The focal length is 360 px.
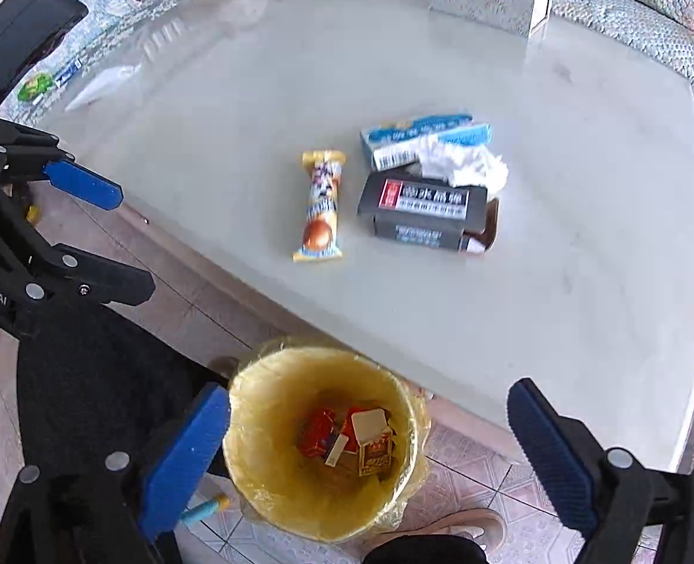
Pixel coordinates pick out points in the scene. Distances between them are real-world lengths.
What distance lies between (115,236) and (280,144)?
0.960 meters

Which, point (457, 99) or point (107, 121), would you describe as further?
point (107, 121)

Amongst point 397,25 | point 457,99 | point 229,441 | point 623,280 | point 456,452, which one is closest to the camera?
point 623,280

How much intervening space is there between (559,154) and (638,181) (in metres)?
0.096

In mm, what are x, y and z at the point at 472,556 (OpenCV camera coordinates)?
(175, 405, 396)

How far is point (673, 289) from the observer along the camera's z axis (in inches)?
8.90

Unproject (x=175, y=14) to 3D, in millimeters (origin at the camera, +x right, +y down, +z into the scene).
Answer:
(-510, -765, 744)

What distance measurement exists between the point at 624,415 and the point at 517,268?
14.7cm

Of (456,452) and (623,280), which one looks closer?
(623,280)

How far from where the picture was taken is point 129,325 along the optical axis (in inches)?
16.88

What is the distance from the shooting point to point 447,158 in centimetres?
27.9

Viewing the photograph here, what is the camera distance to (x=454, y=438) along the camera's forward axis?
621 millimetres

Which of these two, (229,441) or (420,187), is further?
(229,441)

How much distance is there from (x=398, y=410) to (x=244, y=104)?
45.5 centimetres

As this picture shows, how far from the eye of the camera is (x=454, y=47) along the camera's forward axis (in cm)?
41.5

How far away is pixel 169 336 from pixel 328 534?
0.661m

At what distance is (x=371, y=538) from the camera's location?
1.834 ft

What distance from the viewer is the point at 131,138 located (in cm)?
45.1

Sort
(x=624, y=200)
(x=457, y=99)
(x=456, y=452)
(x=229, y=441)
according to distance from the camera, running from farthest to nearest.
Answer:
(x=456, y=452) > (x=229, y=441) > (x=457, y=99) > (x=624, y=200)

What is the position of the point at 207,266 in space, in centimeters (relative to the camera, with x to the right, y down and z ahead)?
(-13.7, -1.5, 33.9)

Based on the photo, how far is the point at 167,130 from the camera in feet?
1.424

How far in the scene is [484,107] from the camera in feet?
1.147

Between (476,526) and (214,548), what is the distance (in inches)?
21.31
